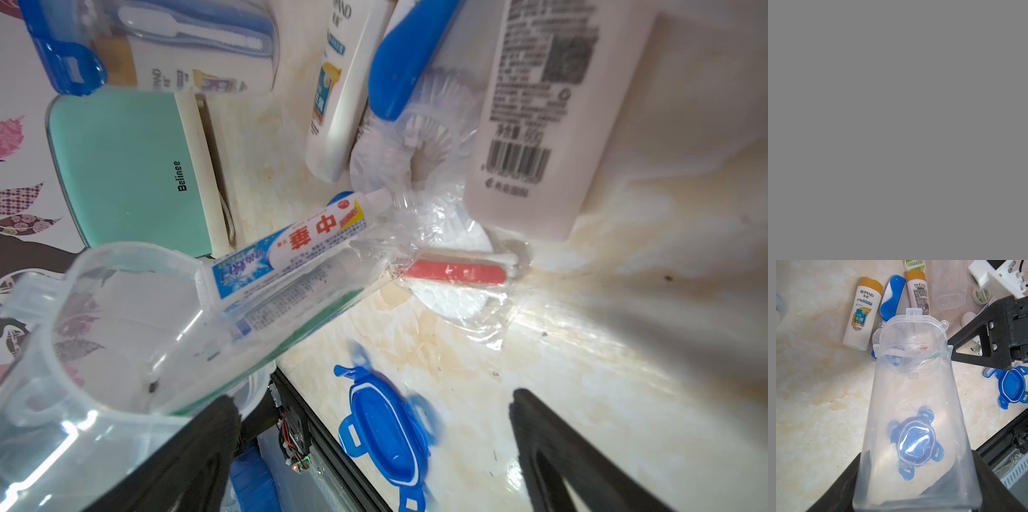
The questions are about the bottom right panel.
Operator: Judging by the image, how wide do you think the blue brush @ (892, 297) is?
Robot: 3.0 cm
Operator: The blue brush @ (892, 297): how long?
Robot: 9.5 cm
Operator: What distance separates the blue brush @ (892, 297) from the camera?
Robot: 27.2 cm
